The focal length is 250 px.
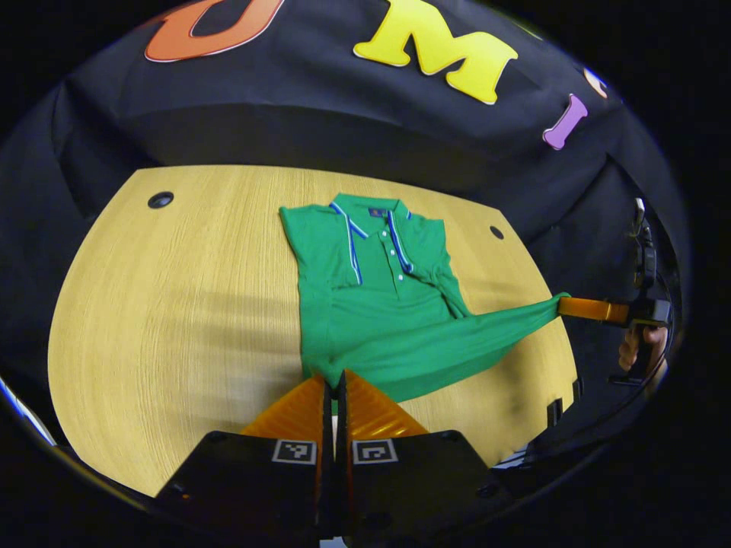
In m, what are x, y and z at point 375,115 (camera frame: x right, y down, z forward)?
(0.027, -0.338, 0.367)

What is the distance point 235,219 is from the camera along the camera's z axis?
13.49 inches

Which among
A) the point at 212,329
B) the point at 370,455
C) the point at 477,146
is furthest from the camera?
the point at 477,146

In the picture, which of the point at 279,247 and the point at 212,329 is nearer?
the point at 212,329

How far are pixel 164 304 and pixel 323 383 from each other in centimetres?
24.5

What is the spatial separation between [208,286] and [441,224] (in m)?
0.438

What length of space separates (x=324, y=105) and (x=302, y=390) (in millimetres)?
463

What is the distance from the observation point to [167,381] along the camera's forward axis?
0.174 metres

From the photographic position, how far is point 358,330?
0.285m

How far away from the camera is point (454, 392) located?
0.883 feet

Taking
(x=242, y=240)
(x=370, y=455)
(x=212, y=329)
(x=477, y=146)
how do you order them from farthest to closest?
1. (x=477, y=146)
2. (x=242, y=240)
3. (x=212, y=329)
4. (x=370, y=455)

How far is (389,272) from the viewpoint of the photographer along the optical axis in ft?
1.173

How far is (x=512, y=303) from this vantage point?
0.418 meters

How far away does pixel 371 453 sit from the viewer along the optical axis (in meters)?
0.061

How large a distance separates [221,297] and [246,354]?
0.088 meters

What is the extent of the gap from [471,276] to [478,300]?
56 millimetres

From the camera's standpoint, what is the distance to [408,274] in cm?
36.4

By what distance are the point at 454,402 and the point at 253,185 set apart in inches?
20.72

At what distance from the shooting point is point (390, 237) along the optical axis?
40.1 centimetres

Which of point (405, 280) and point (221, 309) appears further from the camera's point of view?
point (405, 280)

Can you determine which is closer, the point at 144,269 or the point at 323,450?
the point at 323,450

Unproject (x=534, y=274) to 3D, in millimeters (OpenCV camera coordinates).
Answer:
(442, -2, 523)

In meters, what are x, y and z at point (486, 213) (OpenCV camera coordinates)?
(0.357, -0.199, 0.629)
